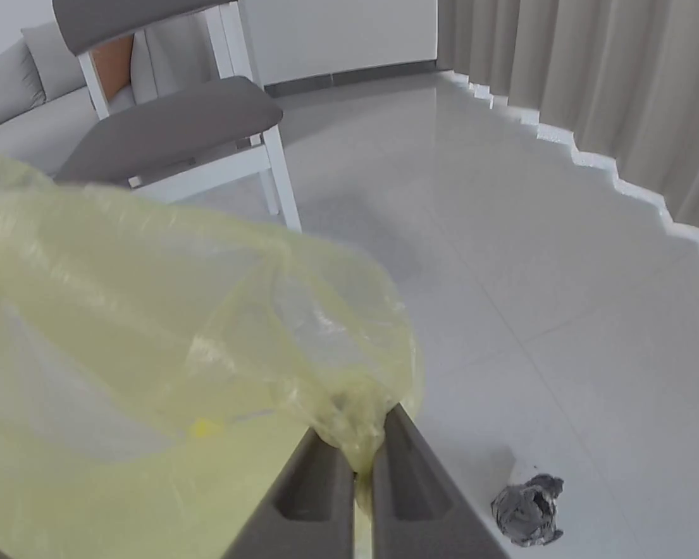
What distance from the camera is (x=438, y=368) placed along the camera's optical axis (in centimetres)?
62.0

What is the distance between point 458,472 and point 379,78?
2044mm

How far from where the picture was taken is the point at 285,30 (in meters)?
1.477

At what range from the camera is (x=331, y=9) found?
143.7cm

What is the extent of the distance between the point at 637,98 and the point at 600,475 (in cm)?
106.8

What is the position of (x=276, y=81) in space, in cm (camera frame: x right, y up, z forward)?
(-44.0, 114.9, 168.4)

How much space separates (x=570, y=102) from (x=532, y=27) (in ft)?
1.187

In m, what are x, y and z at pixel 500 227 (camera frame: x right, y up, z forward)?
(0.416, 0.134, 0.846)

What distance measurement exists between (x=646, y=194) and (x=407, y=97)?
1.240 metres

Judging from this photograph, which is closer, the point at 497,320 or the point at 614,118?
the point at 497,320

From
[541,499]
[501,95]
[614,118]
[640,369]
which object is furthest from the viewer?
[501,95]

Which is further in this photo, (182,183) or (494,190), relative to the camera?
(494,190)

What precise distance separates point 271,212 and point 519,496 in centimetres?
91.7

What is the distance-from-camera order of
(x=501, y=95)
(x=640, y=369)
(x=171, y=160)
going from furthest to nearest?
(x=501, y=95)
(x=640, y=369)
(x=171, y=160)

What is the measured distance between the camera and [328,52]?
1617 mm

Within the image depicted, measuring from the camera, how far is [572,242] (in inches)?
30.69

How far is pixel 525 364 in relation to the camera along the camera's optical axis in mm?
595

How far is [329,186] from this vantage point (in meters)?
1.057

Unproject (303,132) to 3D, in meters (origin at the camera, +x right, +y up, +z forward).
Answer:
(-0.210, 0.656, 1.376)

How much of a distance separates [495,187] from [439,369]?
2.147ft

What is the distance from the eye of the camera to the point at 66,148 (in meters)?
0.927

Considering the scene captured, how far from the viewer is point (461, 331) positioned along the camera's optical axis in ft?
2.184
